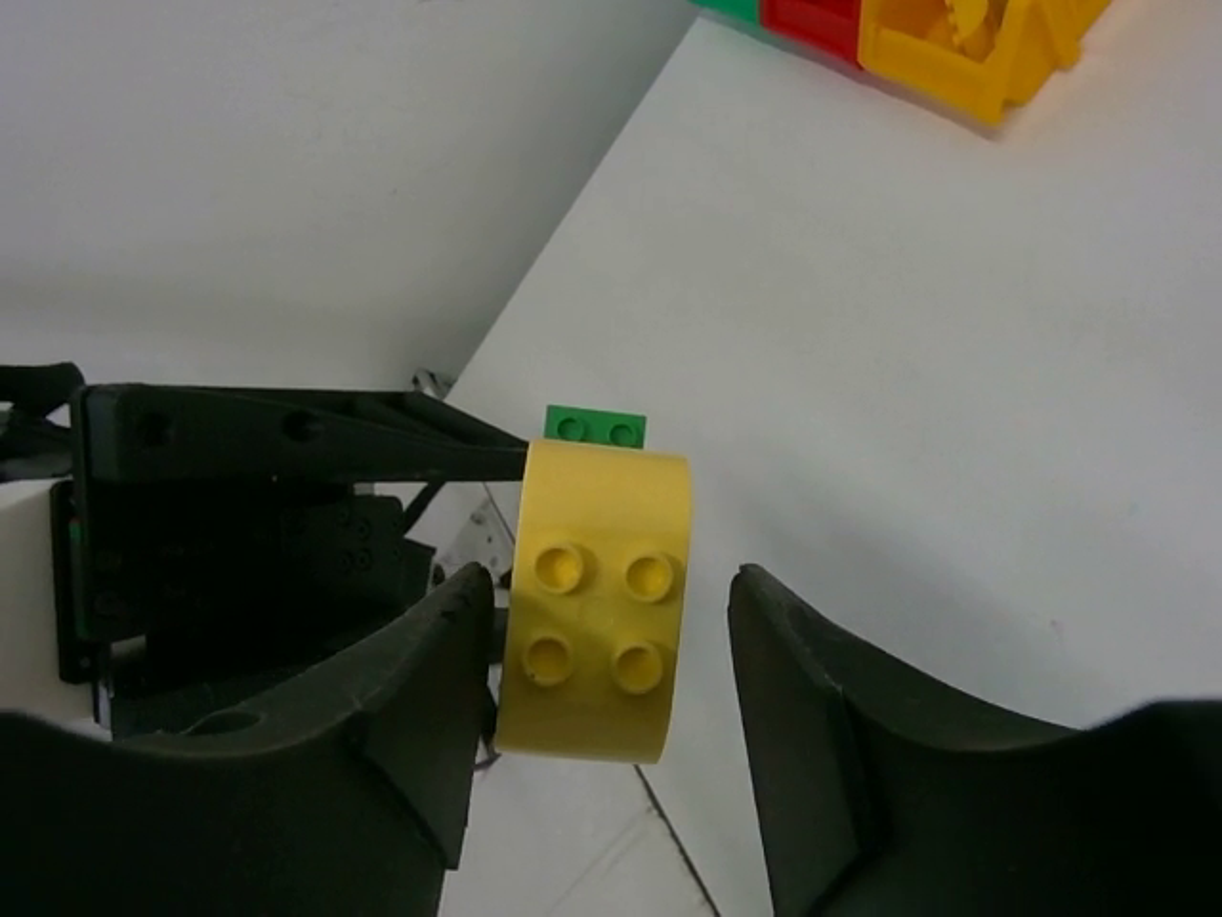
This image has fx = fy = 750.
I'm about to grab the yellow lego near [604, 524]. How wide is it? Round it.
About 3 cm.
Estimate depth: the yellow lego near [604, 524]. Round it.
Around 14 cm.
From the camera, how far is the attached green brick near [575, 425]? Round it.
About 19 cm from the camera.
Give me a length estimate for the yellow lego near [604, 524]. Round it.
About 6 cm.
how far between the attached green brick near [575, 425] and the yellow lego near [604, 524]
Round it.
About 6 cm, straight-line.
